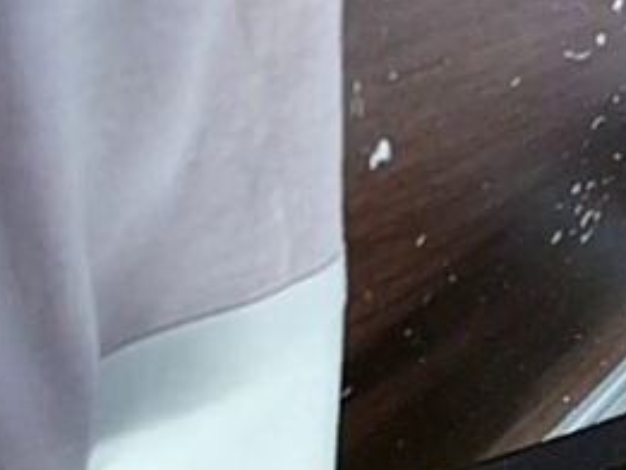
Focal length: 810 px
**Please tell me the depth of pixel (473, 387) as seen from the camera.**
8.3 in

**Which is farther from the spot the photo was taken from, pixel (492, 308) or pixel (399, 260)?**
pixel (492, 308)

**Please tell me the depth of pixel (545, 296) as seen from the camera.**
8.5 in

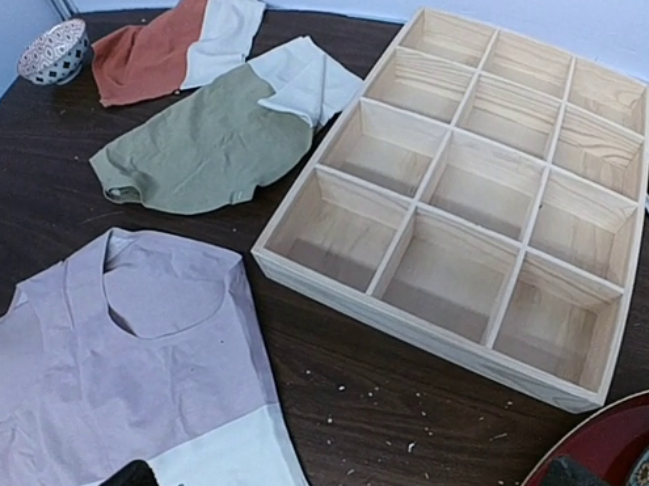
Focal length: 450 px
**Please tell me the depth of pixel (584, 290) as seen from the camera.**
11.6 in

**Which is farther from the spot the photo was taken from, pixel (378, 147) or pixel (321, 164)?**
pixel (378, 147)

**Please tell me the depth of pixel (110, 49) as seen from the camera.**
20.0 in

